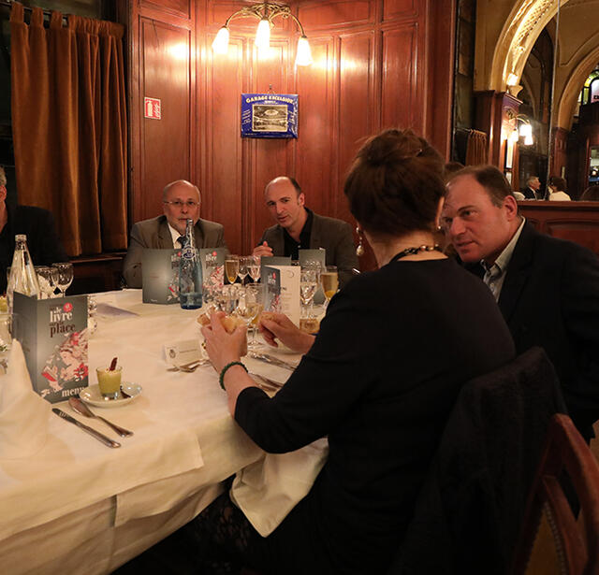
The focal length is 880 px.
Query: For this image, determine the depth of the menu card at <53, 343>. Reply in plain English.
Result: I'd estimate 6.0 feet.
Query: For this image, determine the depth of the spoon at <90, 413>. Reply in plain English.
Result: I'd estimate 5.9 feet.
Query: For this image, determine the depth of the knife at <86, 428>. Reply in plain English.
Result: I'd estimate 5.6 feet.
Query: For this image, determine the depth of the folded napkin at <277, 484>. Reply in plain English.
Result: I'd estimate 6.0 feet.
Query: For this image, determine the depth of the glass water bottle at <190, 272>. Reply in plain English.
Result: I'd estimate 9.5 feet.
